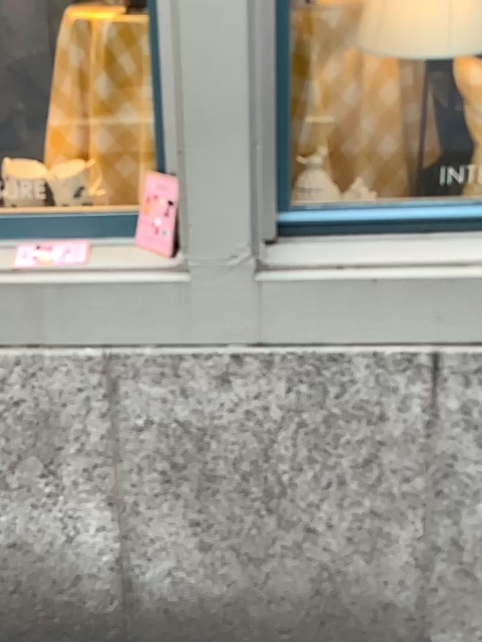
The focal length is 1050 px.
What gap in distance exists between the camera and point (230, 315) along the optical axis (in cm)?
200

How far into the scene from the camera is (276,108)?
1916 mm

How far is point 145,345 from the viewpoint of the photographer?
203 cm

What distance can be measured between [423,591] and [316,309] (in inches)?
25.6

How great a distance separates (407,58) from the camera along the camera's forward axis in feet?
6.76

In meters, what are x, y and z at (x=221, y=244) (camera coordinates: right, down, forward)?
(-0.04, -0.14, 1.96)

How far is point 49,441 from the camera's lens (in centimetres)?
211

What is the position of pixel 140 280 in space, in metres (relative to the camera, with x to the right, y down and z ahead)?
(-0.19, -0.08, 2.00)

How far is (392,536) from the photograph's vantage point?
2.15m

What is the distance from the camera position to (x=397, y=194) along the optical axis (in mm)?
2243

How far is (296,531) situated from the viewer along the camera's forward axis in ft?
7.05

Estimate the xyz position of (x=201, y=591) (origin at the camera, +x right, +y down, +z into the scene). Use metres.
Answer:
(-0.08, 0.57, 2.21)

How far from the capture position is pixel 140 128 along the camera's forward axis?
2199 mm
